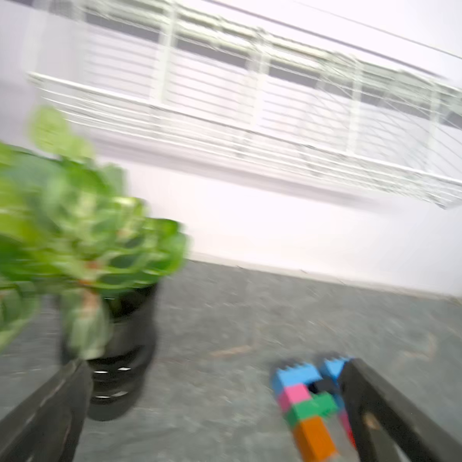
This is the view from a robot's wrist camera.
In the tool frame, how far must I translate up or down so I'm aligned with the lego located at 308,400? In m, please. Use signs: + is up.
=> -0.274
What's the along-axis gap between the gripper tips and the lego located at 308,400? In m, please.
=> 0.157
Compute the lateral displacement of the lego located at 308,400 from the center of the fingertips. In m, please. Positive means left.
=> -0.136
